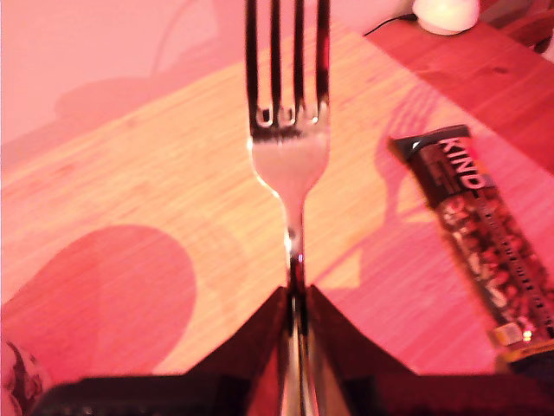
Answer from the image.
Work out whether point (149, 31) or point (460, 350) is the more distant one. Answer: Given point (149, 31) and point (460, 350), the farther one from the lens is point (149, 31).
I'd like the distance from the camera to point (229, 207). Answer: Looking through the camera, point (229, 207) is about 0.227 metres away.
How much distance separates the camera from point (372, 263)? Answer: The estimated depth of point (372, 263) from the camera is 0.206 metres.
How far are point (229, 207) and point (207, 181) from each other? Answer: The estimated distance from point (207, 181) to point (229, 207) is 0.024 metres.
Depth to point (207, 181), please. Answer: The depth of point (207, 181) is 0.237 metres.
